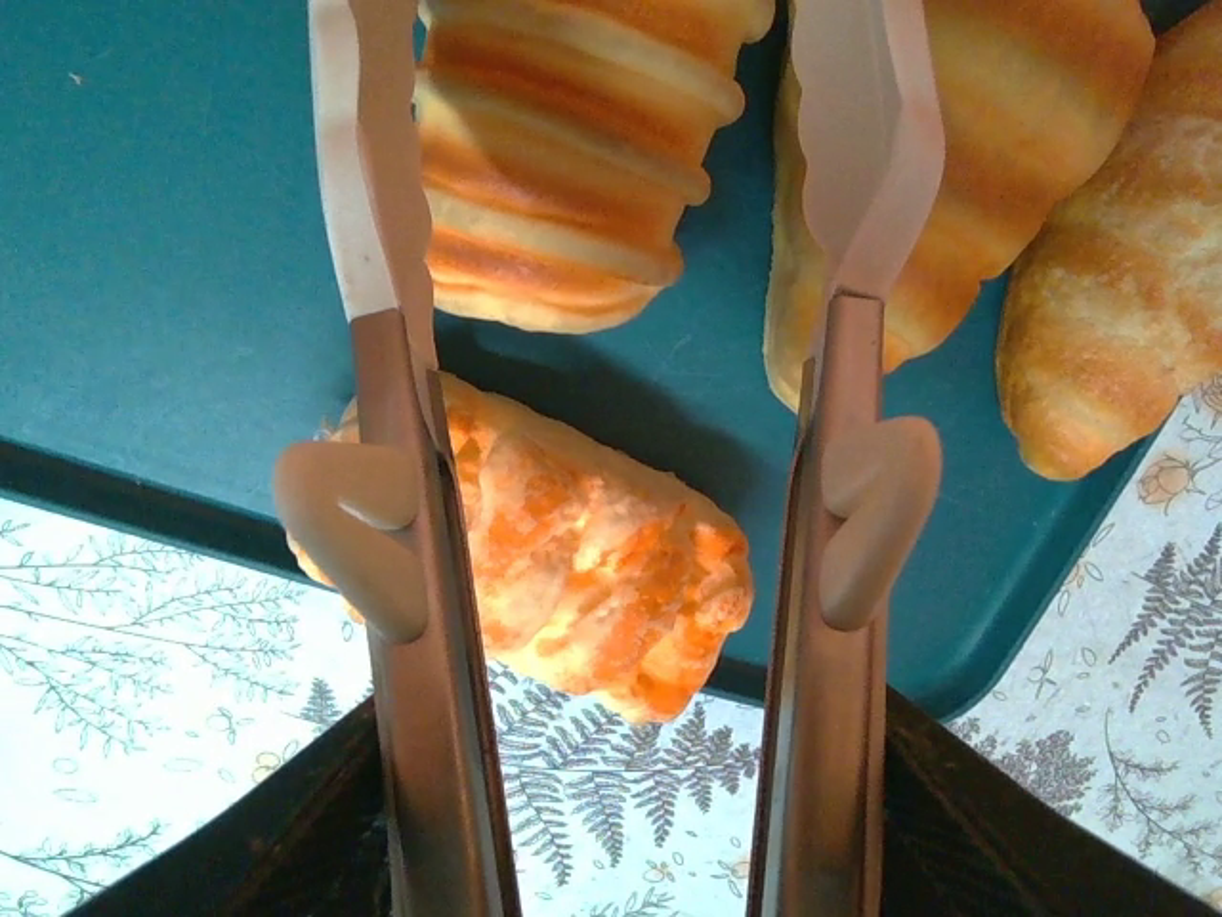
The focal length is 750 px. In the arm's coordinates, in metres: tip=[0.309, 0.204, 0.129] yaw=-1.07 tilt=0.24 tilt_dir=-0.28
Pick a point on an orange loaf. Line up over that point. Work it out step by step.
Orange loaf: at (575, 554)
Going straight down, the gripper lands at: (570, 517)
Offset right in the picture ~ 0.001 m
Offset up in the picture ~ -0.009 m
Picture right, in the arm's axes = (cos(yaw), sin(yaw)) = (cos(-1.07), sin(-1.07)) = (0.480, -0.877)
Picture up, in the arm's axes = (-sin(yaw), cos(yaw)) = (0.877, 0.480)
Move = offset right * picture right + offset up * picture up = 0.001 * (0.480, -0.877) + (-0.009) * (0.877, 0.480) = (-0.007, -0.005) m
Goal = tip + move = (0.309, 0.204) + (-0.007, -0.005) = (0.302, 0.199) m
Distance to move = sqrt((-0.007)**2 + (-0.005)**2) = 0.009 m
Lined up to begin with (within 0.02 m)? 0.009 < 0.02, so yes
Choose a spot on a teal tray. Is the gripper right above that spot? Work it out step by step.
Teal tray: at (174, 230)
Going straight down, the gripper lands at: (570, 517)
Offset right in the picture ~ -0.086 m
Offset up in the picture ~ 0.062 m
Picture right, in the arm's axes = (cos(yaw), sin(yaw)) = (cos(-1.07), sin(-1.07)) = (0.480, -0.877)
Picture up, in the arm's axes = (-sin(yaw), cos(yaw)) = (0.877, 0.480)
Move = offset right * picture right + offset up * picture up = -0.086 * (0.480, -0.877) + 0.062 * (0.877, 0.480) = (0.013, 0.105) m
Goal = tip + move = (0.309, 0.204) + (0.013, 0.105) = (0.322, 0.309) m
Distance to move = sqrt(0.013**2 + 0.105**2) = 0.106 m
Lined up (within 0.02 m)? 0.106 >= 0.02, so no
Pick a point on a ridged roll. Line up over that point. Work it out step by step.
Ridged roll: at (564, 155)
Going straight down, the gripper lands at: (570, 517)
Offset right in the picture ~ 0.001 m
Offset up in the picture ~ 0.074 m
Picture right, in the arm's axes = (cos(yaw), sin(yaw)) = (cos(-1.07), sin(-1.07)) = (0.480, -0.877)
Picture up, in the arm's axes = (-sin(yaw), cos(yaw)) = (0.877, 0.480)
Move = offset right * picture right + offset up * picture up = 0.001 * (0.480, -0.877) + 0.074 * (0.877, 0.480) = (0.065, 0.035) m
Goal = tip + move = (0.309, 0.204) + (0.065, 0.035) = (0.374, 0.239) m
Distance to move = sqrt(0.065**2 + 0.035**2) = 0.074 m
Lined up to begin with (within 0.02 m)? 0.074 >= 0.02, so no
